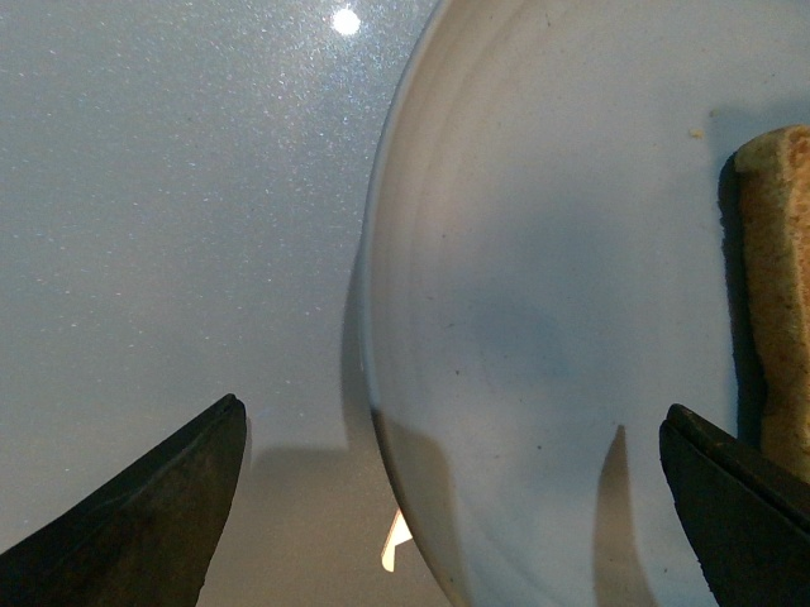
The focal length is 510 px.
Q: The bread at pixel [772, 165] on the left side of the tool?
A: no
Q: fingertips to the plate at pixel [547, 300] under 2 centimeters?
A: no
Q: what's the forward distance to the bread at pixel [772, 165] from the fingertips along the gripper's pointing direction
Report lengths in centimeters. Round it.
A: about 3 centimeters
